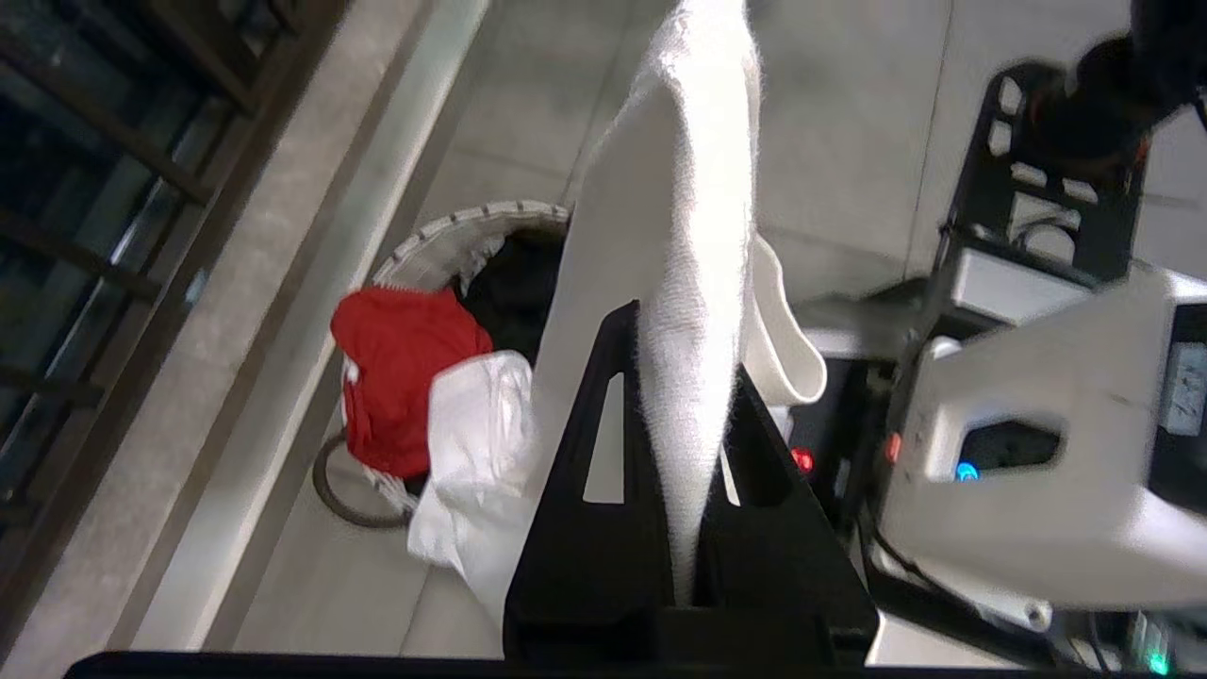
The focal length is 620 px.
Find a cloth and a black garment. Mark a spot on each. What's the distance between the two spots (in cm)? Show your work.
Cloth: at (404, 331), depth ≈ 65.3 cm
Black garment: at (509, 298), depth ≈ 69.2 cm
Difference across the image ≈ 11.3 cm
Depth difference = 69.2 - 65.3 = 3.9 cm
Straight-line distance = √(difference across the image² + depth difference²) = √(11.3² + 3.9²) = 12.0 cm
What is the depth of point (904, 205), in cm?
108.3
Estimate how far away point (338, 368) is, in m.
0.935
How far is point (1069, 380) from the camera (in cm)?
33.7
